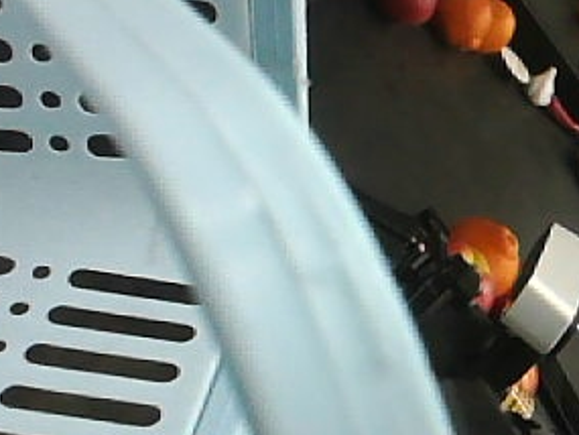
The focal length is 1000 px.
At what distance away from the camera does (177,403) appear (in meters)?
0.291

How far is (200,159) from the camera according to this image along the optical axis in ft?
0.275

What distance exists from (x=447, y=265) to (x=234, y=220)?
437 millimetres

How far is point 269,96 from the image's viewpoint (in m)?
0.091

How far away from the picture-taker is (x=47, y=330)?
312 mm

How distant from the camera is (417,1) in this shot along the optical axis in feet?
4.878

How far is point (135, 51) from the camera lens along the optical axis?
94 millimetres

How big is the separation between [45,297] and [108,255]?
24mm

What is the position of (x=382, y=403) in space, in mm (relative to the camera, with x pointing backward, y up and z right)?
(-72, -13, 7)

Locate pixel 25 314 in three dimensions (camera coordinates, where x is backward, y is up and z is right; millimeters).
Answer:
(-321, -30, -80)

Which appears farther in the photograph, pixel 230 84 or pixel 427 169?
pixel 427 169

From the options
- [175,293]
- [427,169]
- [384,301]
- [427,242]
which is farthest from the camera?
[427,169]

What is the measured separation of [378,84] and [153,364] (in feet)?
3.622

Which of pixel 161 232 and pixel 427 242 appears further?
pixel 427 242

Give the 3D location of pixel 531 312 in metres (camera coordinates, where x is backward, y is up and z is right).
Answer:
(-0.445, -0.043, 0.108)

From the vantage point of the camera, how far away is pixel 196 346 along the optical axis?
1.011ft

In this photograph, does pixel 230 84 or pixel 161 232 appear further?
pixel 161 232

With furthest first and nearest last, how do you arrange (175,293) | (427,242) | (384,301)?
(427,242) → (175,293) → (384,301)

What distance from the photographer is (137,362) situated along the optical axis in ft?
1.004

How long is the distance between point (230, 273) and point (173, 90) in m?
0.021

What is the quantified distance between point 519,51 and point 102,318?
1724 mm

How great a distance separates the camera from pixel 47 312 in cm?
31.7

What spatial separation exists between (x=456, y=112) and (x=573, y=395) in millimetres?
498
